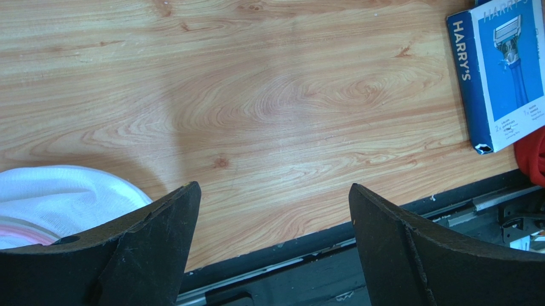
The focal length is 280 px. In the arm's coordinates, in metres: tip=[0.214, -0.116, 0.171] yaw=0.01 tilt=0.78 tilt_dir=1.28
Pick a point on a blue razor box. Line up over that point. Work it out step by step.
Blue razor box: at (494, 30)
Going straight down, the gripper lands at: (234, 152)
Error right in the picture ≈ 0.318 m
Error up in the picture ≈ 0.147 m
Picture right, in the arm's axes = (cos(yaw), sin(yaw)) = (cos(0.01), sin(0.01)) = (1.000, 0.010)
Picture up, in the arm's axes = (-sin(yaw), cos(yaw)) = (-0.010, 1.000)
Move = error right * picture right + error up * picture up = 0.318 * (1.000, 0.010) + 0.147 * (-0.010, 1.000) = (0.317, 0.150) m
Goal = tip + move = (0.214, -0.116) + (0.317, 0.150) = (0.531, 0.034) m
Distance to move = sqrt(0.317^2 + 0.150^2) = 0.351 m
Lined up before the move (within 0.02 m)? 0.351 >= 0.02, so no
